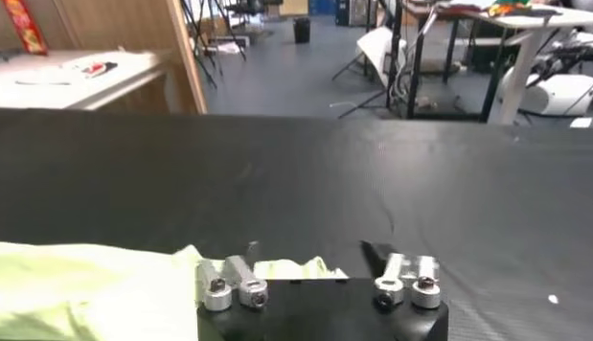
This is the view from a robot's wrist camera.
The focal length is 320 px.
farther from lens, the spot at (458, 266) or the spot at (279, 215) ... the spot at (279, 215)
the spot at (454, 140) depth value ... 459 mm
depth reading for the spot at (271, 155) ... 452 mm
camera-to-spot at (494, 301) distance ... 246 mm
